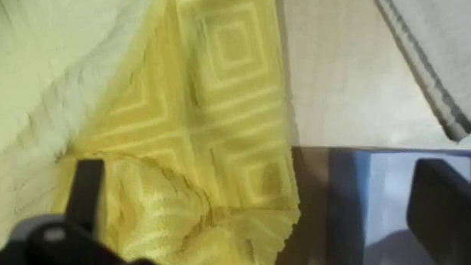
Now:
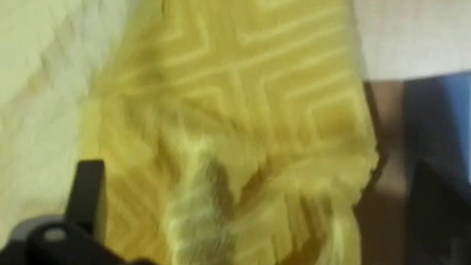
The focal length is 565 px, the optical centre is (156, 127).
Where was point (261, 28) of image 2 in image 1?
[210, 103]
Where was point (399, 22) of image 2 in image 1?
[327, 99]
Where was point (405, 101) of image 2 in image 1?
[328, 166]
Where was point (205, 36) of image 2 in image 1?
[165, 106]
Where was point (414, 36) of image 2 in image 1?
[339, 111]
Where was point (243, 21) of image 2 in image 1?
[196, 97]
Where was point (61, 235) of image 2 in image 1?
on the gripper
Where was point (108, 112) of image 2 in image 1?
hidden
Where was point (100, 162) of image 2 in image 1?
on the gripper
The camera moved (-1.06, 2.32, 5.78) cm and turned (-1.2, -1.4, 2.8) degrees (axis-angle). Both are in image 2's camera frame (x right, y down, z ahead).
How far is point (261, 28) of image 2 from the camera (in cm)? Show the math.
Match in image 1: (210, 103)
Lens distortion: small
Without the rotation = (210, 103) rotated by (1.2, 1.4, -2.8) degrees = (223, 88)
Disparity in y = 88 − 28 = 60 px
Pixels from centre = 88 − 127 = -39 px
Depth = (focal length × move down − pixels from centre × move ahead) ÷ disparity = (565 × 2.32 − (-39) × 5.78) ÷ 60 = (1310.8 − (-225.42)) ÷ 60 = 1536.22 ÷ 60 = 25.6 cm
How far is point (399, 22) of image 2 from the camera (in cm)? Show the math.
Match in image 1: (327, 99)
Lens distortion: small
Without the rotation = (327, 99) rotated by (1.2, 1.4, -2.8) degrees = (341, 78)
Disparity in x = 341 − 399 = -58 px
Pixels from centre = 341 − 156 = 185 px
Depth = (focal length × move right − pixels from centre × move ahead) ÷ disparity = (565 × (-1.06) − 185 × 5.78) ÷ (-58) = (-598.9 − 1069.3) ÷ (-58) = -1668.2 ÷ (-58) = 28.8 cm
